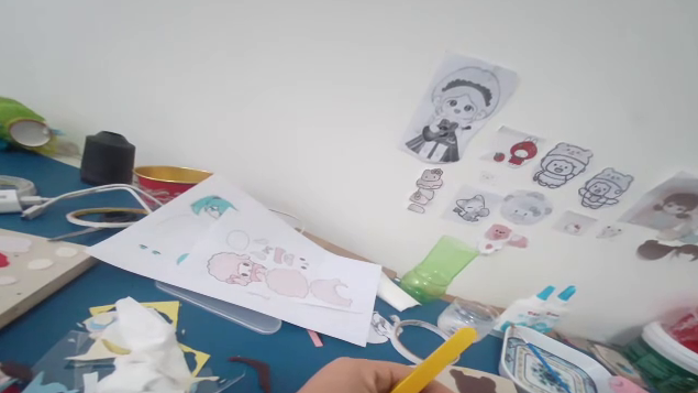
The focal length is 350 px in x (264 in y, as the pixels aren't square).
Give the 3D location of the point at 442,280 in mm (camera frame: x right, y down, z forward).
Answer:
(135, 159, 477)

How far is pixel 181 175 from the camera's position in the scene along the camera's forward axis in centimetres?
53.8

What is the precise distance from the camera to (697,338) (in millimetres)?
453

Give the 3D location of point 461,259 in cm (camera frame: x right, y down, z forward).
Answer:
(15.9, 11.8, 47.9)

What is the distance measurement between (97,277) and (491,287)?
585mm

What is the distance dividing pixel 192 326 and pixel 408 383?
22.2 centimetres

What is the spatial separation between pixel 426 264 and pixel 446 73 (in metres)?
0.33

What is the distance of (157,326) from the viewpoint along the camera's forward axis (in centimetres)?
25.3

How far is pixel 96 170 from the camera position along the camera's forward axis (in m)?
0.54

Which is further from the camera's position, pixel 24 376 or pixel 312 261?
pixel 312 261

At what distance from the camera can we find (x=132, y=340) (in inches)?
9.42

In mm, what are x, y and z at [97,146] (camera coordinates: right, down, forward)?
(-362, -88, 546)

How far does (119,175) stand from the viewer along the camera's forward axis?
0.56m

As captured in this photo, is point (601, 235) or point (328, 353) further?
point (601, 235)

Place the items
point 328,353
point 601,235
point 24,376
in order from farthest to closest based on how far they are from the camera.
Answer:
point 601,235, point 328,353, point 24,376

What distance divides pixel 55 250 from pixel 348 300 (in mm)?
298

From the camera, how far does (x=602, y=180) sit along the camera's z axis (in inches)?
20.42

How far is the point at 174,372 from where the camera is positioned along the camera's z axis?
0.745 ft

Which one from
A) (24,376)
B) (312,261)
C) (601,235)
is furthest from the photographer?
(601,235)

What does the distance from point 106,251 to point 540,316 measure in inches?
21.12

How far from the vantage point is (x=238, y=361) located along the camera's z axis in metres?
0.27

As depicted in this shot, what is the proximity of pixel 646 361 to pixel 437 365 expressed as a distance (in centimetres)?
59.2
